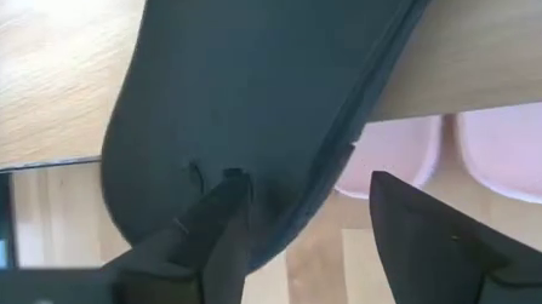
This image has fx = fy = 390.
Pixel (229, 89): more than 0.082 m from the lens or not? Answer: yep
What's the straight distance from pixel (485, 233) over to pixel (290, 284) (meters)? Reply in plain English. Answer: The direct distance between pixel (485, 233) and pixel (290, 284) works out to 0.252 m.
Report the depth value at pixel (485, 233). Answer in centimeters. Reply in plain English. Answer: Relative to the camera, pixel (485, 233) sits at a depth of 7.3 cm.
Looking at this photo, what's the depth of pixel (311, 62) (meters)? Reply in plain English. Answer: The camera sees pixel (311, 62) at a depth of 0.111 m.
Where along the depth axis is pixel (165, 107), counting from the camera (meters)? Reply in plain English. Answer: Pixel (165, 107) is at a depth of 0.136 m.
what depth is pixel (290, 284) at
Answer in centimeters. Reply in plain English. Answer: The range from the camera to pixel (290, 284) is 30.8 cm.
